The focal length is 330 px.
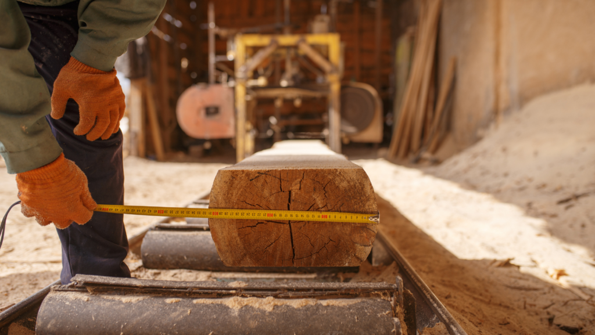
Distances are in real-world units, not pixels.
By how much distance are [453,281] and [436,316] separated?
25.0 inches

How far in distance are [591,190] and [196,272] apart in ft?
9.26

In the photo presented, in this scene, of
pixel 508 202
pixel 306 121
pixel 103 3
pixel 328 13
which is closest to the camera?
pixel 103 3

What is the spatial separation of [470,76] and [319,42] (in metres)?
2.35

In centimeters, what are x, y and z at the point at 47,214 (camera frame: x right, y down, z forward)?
(-80, 15, 106)

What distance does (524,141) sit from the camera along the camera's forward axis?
3557mm

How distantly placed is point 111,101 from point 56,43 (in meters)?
0.28

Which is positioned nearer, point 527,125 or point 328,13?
point 527,125

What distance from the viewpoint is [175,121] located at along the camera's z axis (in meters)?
8.27

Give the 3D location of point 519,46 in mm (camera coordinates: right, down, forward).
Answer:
(2653, -1446, 3953)

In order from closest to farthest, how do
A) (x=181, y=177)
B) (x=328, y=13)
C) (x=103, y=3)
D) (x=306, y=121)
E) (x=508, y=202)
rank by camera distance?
(x=103, y=3)
(x=508, y=202)
(x=181, y=177)
(x=306, y=121)
(x=328, y=13)

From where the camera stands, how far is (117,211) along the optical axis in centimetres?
121

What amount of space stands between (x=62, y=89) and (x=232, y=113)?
4.67 m

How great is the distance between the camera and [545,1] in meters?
3.60

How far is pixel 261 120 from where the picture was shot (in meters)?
8.48

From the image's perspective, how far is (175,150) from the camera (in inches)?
336

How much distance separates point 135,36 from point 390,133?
8845 mm

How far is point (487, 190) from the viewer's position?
3268 millimetres

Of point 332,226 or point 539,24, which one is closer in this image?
point 332,226

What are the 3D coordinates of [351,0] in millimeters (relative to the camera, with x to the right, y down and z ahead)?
(1496, -4658, 9195)

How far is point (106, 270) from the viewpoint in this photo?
1.25 metres

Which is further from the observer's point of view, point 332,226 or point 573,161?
point 573,161

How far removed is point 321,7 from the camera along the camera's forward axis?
985cm
